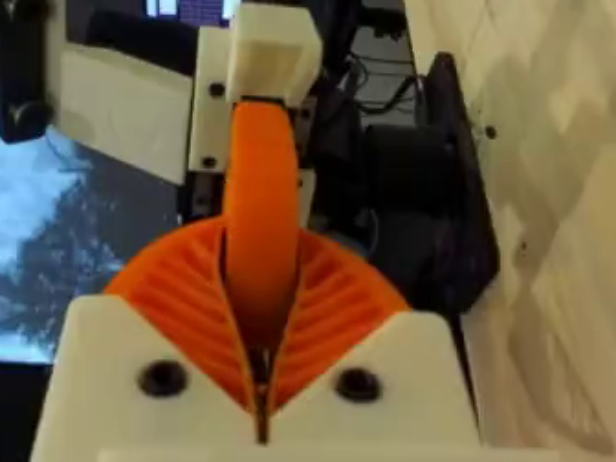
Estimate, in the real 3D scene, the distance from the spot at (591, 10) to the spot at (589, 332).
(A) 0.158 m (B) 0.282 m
A
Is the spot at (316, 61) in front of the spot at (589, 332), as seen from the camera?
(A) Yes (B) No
A
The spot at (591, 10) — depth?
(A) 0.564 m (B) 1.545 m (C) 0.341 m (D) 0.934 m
C
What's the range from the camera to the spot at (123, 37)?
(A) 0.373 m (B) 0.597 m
A
